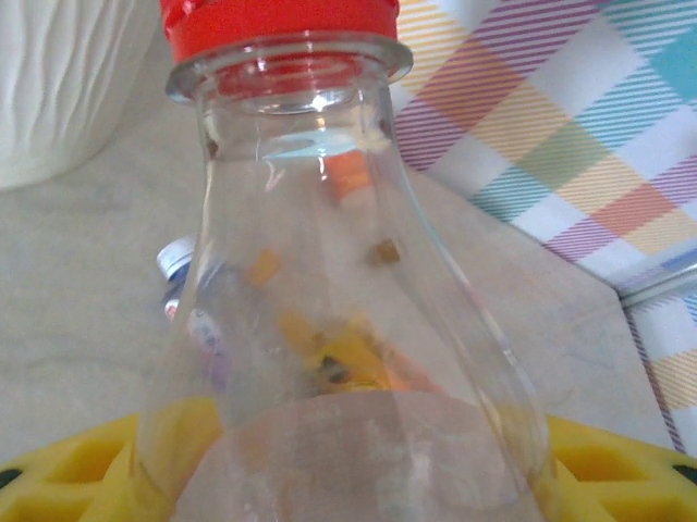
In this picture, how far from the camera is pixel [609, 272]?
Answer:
Somewhere near 759 mm.
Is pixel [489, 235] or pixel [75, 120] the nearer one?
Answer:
Going with pixel [75, 120].
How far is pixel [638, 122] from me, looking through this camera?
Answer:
Roughly 516 mm from the viewpoint.
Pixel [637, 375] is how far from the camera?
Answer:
664 mm from the camera.
